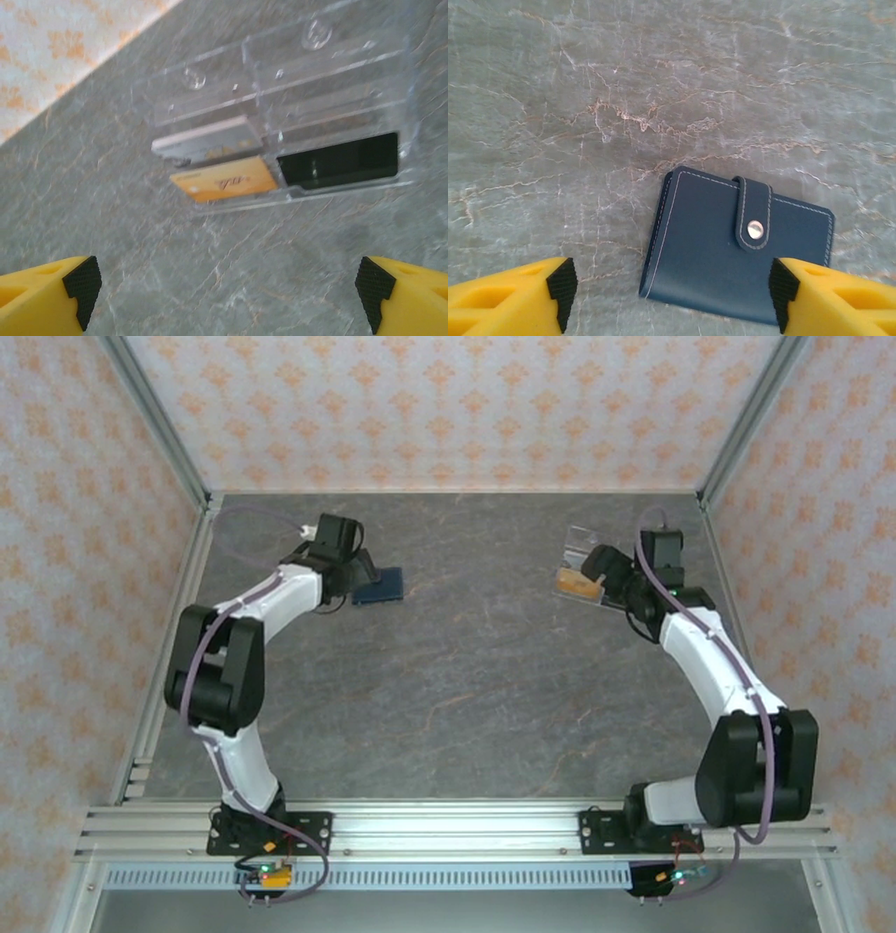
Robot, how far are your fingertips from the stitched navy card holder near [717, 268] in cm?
Approximately 6.7 centimeters.
